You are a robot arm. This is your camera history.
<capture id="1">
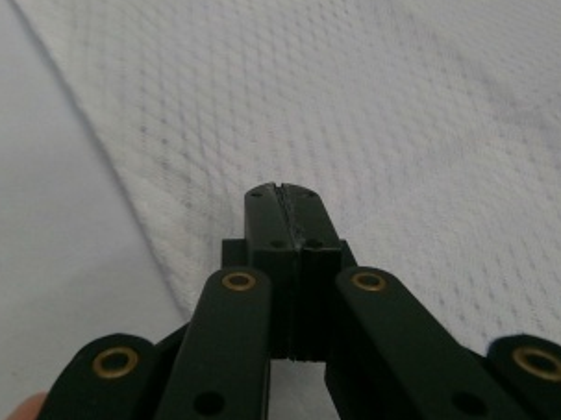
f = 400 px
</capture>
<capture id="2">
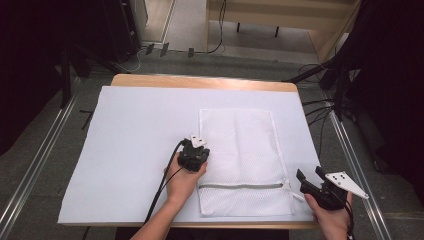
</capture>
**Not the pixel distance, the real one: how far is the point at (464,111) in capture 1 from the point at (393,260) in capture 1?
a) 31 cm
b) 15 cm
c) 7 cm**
c) 7 cm

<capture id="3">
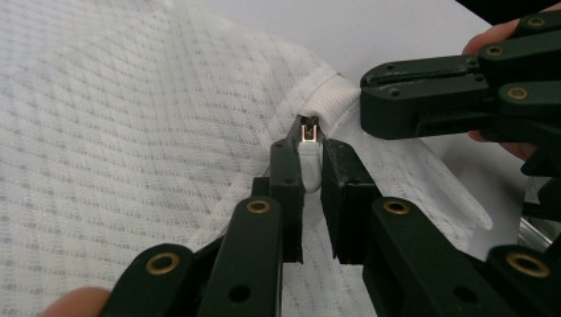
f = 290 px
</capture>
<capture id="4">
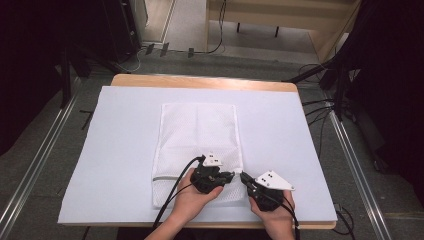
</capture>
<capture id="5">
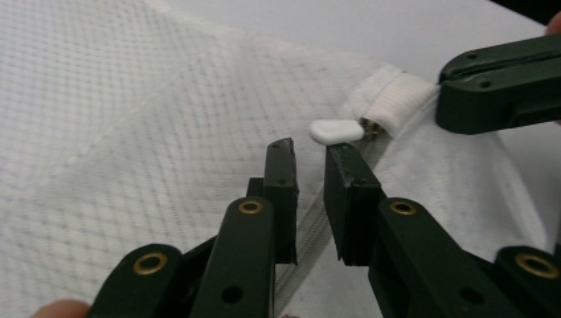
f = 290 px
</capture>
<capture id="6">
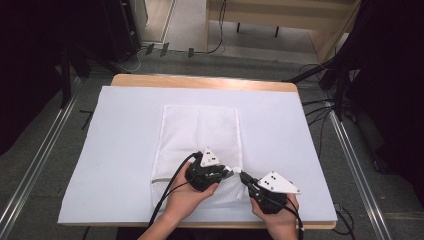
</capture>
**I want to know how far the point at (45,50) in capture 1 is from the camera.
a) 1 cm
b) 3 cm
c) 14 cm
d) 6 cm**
c) 14 cm

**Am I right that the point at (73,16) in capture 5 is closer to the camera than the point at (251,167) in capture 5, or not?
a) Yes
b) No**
b) No

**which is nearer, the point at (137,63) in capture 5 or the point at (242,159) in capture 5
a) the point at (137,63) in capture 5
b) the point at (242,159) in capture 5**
b) the point at (242,159) in capture 5

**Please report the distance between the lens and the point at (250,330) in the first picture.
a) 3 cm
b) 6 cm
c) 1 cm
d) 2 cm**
b) 6 cm

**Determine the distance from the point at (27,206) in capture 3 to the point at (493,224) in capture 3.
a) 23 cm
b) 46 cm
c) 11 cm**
a) 23 cm

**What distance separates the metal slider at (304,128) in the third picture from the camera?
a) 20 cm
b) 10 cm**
b) 10 cm

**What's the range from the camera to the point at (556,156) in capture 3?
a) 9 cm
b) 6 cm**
a) 9 cm

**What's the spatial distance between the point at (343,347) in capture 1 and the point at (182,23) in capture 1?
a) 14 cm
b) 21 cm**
a) 14 cm

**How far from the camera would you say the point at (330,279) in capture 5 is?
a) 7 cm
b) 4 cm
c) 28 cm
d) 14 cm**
d) 14 cm

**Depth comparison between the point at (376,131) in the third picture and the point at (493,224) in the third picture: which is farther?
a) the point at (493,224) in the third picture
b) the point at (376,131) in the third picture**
a) the point at (493,224) in the third picture

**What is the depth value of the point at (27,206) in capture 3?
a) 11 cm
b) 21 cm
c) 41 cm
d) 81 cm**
a) 11 cm

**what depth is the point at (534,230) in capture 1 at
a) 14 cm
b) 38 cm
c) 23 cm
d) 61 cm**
a) 14 cm

